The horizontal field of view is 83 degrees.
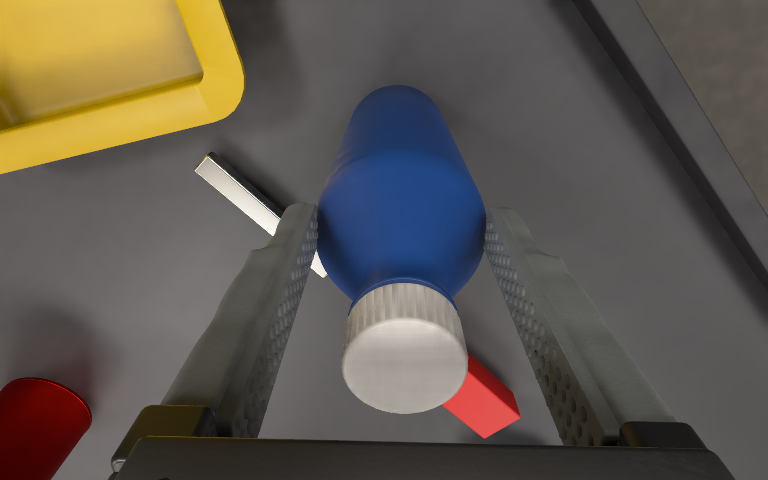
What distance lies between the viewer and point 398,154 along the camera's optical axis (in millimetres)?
156

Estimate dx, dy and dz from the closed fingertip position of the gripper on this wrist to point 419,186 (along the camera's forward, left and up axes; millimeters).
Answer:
(-20, -5, 12)

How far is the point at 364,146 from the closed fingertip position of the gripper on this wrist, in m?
0.04

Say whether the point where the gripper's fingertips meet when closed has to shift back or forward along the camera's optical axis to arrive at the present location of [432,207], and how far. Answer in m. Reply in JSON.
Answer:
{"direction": "back", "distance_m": 0.024}

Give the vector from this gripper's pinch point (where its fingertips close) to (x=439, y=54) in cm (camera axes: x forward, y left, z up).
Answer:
(12.8, -3.1, 12.0)

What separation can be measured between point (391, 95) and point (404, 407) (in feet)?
0.65

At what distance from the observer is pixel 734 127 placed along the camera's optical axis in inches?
45.44

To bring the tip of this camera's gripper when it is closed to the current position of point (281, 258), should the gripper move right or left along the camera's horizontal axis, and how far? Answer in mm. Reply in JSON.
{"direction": "left", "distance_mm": 36}

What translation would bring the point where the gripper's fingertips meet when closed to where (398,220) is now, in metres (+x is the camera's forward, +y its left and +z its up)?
(-0.029, 0.002, 0.001)

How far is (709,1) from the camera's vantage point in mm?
1020

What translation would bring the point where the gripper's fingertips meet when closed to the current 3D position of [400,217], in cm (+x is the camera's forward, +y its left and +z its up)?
(-2.8, 0.1, 0.1)

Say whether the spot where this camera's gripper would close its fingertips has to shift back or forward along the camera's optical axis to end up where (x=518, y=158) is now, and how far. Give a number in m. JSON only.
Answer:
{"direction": "forward", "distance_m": 0.161}

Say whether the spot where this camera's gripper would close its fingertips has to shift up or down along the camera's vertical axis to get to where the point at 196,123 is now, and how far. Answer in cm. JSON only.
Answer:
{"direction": "up", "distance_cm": 6.6}

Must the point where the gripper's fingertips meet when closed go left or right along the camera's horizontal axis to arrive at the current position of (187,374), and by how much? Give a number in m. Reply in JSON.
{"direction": "left", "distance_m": 0.045}

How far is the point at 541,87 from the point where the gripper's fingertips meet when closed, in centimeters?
20.0

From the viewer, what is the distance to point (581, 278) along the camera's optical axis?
1.239 feet

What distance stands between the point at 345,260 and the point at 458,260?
38mm

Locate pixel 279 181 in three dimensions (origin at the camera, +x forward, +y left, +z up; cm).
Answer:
(34.0, 8.1, 4.6)

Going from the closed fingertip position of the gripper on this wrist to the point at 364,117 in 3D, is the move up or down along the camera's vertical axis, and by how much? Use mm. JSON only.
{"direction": "up", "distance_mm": 59}

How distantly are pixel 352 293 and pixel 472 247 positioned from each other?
46 mm
